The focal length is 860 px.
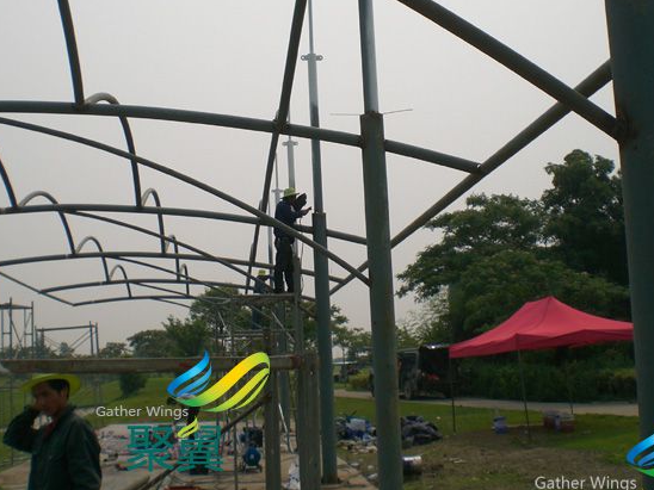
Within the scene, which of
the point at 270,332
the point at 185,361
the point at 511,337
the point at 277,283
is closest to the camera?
the point at 185,361

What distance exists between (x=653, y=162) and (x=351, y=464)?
13.5m

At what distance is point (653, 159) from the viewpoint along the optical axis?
250cm

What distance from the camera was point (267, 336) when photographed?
8957 mm

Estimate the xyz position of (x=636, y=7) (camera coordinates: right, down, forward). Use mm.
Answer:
(911, -699, 2530)

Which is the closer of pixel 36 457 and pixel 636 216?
pixel 636 216

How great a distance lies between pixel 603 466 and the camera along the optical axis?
41.2 ft

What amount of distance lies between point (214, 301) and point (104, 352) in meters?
9.52

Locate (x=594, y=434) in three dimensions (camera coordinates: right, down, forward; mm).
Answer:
(5140, 3640, 16761)

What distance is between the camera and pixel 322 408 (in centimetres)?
1166

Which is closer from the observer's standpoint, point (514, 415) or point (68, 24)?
point (68, 24)

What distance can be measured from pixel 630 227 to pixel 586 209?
134 feet

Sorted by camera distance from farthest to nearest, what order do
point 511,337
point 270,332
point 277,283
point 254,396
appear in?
point 511,337, point 277,283, point 270,332, point 254,396

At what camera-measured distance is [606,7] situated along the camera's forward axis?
8.51 feet

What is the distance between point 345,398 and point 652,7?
112ft

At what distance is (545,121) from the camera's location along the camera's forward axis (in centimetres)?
419

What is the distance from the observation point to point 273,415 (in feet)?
14.8

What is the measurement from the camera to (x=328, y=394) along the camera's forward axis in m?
11.7

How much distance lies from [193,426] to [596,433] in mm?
10450

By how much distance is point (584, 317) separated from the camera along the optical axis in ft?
56.7

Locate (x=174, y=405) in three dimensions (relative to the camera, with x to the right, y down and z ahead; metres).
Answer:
(-1.88, 1.99, 10.59)

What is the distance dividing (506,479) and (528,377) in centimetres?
1702

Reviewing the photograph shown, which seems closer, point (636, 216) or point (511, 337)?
point (636, 216)
